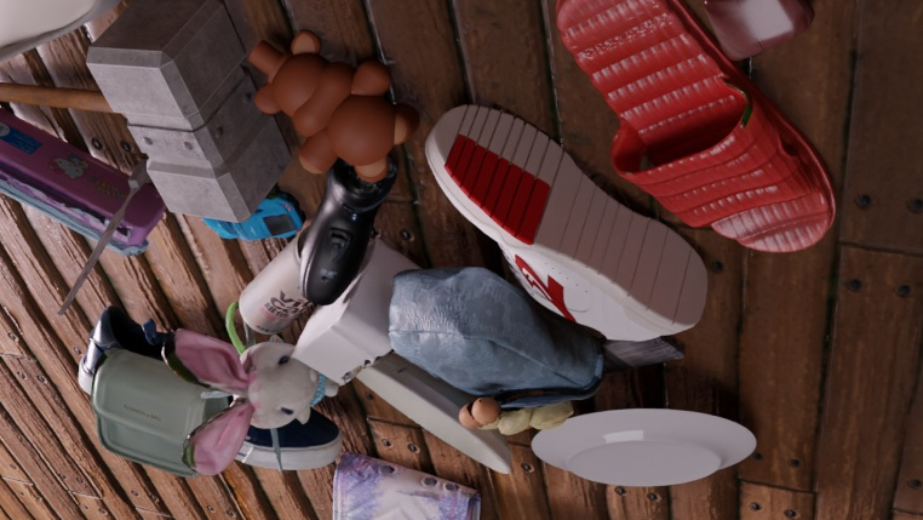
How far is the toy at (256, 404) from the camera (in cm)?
101.6
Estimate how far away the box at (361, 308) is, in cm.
95.4
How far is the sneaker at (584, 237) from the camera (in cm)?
82.2
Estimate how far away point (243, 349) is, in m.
1.069
